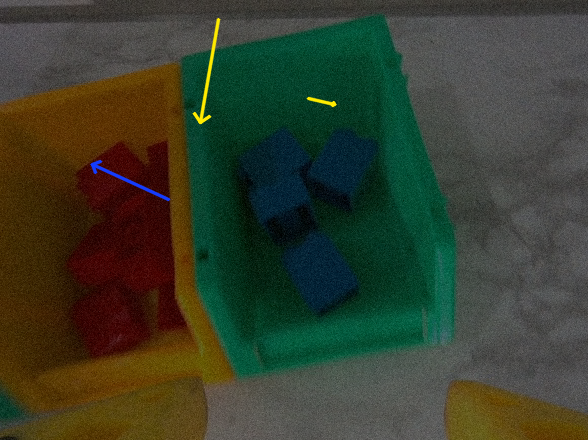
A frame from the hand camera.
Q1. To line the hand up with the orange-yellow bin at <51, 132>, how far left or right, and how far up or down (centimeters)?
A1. 17.6 cm left and 3.3 cm up

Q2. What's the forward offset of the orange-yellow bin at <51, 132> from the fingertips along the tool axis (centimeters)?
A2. 18.7 cm

